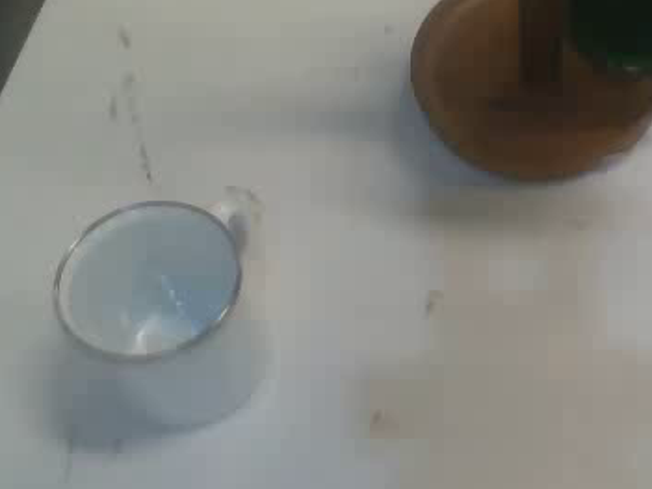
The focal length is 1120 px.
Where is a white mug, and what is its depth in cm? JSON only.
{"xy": [151, 296], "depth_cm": 58.7}
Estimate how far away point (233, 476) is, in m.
0.567
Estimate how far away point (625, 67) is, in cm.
58.4
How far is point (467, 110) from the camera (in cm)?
63.6
